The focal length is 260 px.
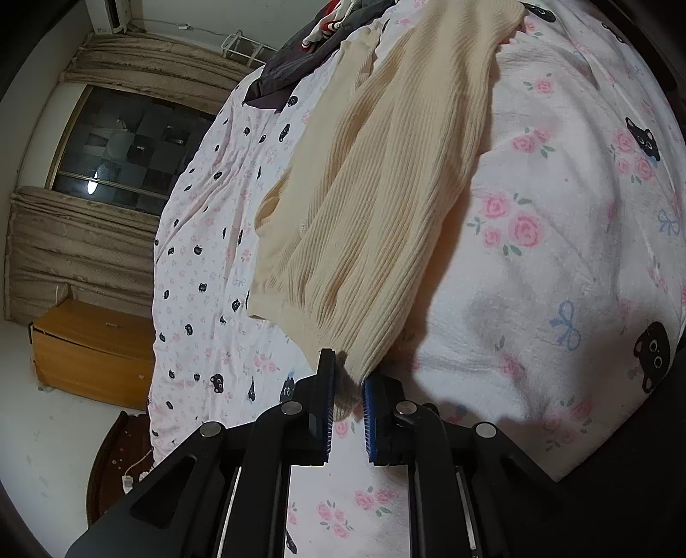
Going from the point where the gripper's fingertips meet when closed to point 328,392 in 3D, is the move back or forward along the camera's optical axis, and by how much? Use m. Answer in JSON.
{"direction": "back", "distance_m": 0.042}

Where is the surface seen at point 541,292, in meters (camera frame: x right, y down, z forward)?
(0.068, 0.001, 0.073)

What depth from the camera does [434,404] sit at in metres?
0.094

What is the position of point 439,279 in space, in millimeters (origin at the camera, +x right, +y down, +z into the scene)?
(37, -4, 99)

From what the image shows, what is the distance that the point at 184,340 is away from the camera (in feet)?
2.173

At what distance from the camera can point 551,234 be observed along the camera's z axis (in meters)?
0.071

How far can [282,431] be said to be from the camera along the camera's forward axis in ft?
0.221

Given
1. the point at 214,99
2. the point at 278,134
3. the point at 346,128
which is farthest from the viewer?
the point at 214,99

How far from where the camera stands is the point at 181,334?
2.184 feet

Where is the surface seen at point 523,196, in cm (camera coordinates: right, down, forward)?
(6.7, -3.5, 7.7)

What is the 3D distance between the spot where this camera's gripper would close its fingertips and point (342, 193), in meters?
0.091

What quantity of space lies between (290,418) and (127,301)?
231.7cm

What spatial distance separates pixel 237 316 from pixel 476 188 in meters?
0.362

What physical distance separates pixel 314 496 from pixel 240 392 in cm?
22.2

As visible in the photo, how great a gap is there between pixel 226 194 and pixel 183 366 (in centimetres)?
53.8

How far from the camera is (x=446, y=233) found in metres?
0.100

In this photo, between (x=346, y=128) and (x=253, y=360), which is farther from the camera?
(x=253, y=360)

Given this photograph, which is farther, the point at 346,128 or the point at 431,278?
the point at 346,128

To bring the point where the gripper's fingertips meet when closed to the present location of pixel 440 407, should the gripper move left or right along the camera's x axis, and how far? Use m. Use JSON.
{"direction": "right", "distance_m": 0.039}

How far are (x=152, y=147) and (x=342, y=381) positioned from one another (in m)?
2.332

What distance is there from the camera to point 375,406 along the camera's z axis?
82 mm

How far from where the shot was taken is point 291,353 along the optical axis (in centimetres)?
18.2

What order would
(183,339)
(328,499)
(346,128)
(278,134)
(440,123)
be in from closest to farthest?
(440,123) → (328,499) → (346,128) → (278,134) → (183,339)

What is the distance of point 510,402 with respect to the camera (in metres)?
0.075

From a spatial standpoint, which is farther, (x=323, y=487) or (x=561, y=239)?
(x=323, y=487)

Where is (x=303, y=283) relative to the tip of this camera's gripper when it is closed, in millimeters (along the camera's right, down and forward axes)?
(-25, -39, 33)

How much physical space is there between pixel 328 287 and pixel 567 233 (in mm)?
115
